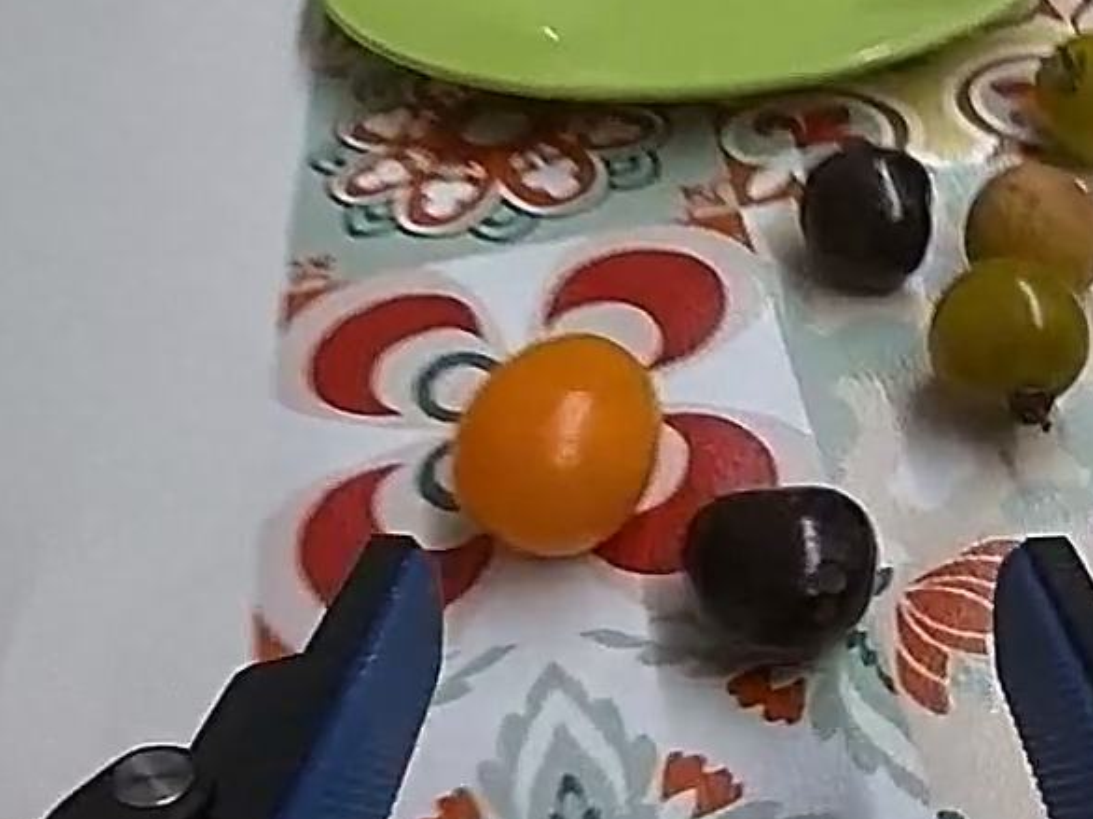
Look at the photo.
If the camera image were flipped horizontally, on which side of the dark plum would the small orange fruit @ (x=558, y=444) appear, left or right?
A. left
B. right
B. right
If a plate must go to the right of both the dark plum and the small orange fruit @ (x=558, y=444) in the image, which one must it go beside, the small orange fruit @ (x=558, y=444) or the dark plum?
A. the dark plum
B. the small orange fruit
A. the dark plum
